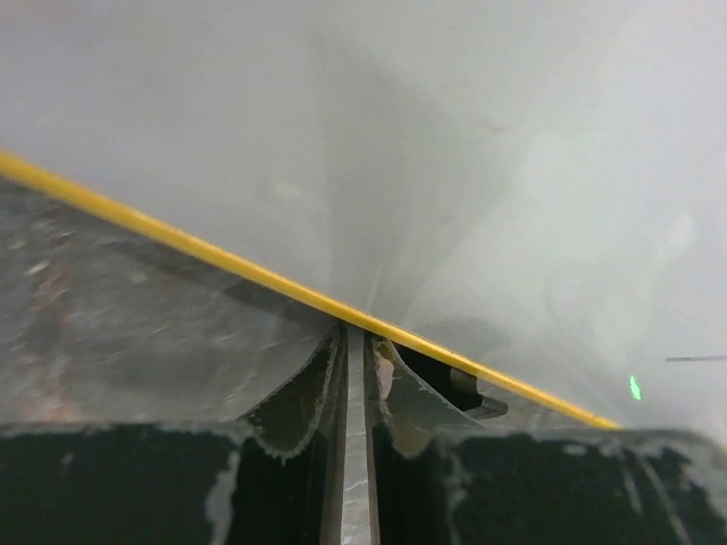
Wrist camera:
Input: Tell me the distance from the viewpoint to pixel (541, 189). Measure in millimeters. Answer in a sentence.
Output: It's about 149 mm away.
Input: pixel (108, 26) further than 60 mm from cam
Output: Yes.
Input: Find the distance between pixel (459, 312) and the camera. Measure in millimeters. Answer in a sentence.
Output: I'd estimate 165 mm.
Input: Please tell me the depth of pixel (385, 346) as seen from the camera. Measure in millimeters. Tell me briefly.
Output: 122 mm.
Input: Who's farther from the camera here, pixel (135, 43) or pixel (658, 325)? Tell me briefly.
Output: Farther: pixel (658, 325)
Input: Give the depth of pixel (256, 295) relative to the camera. Measure in millimeters. Tell me briefly.
Output: Roughly 137 mm from the viewpoint.
Input: Pixel (658, 325) from pixel (135, 43), distance in millimeters? Answer in a sentence.
Output: My estimate is 204 mm.
